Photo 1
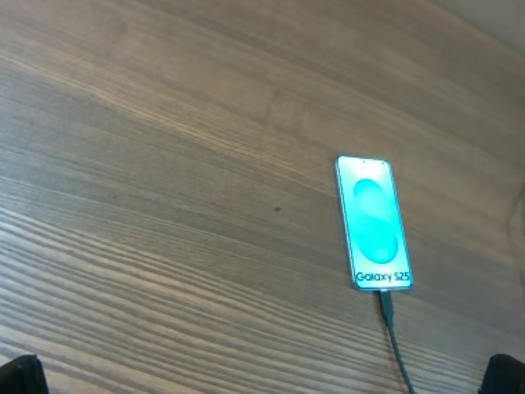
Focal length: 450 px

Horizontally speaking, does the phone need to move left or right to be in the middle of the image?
Left
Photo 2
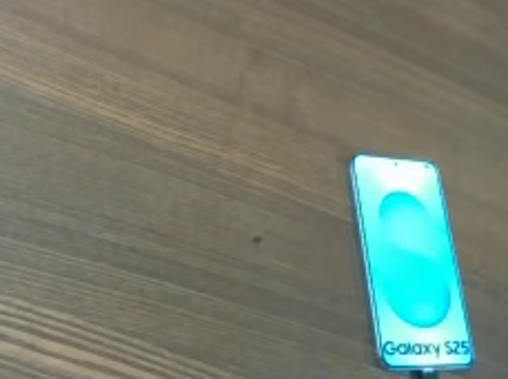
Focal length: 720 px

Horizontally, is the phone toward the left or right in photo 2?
Right
